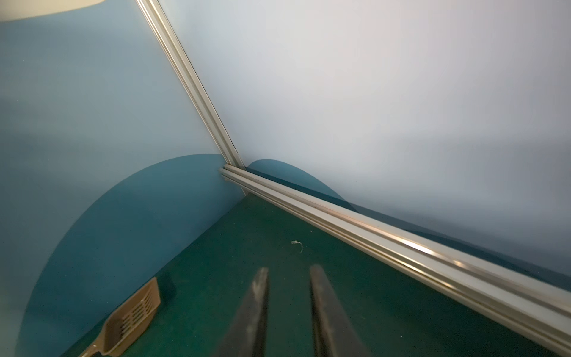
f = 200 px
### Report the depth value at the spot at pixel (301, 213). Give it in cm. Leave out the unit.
34.9

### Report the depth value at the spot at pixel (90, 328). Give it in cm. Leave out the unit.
44.0

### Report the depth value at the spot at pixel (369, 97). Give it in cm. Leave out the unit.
22.0

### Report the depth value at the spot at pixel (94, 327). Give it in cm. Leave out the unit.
43.8

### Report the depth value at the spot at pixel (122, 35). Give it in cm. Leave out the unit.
41.9

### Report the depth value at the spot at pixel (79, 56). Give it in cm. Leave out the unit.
38.8

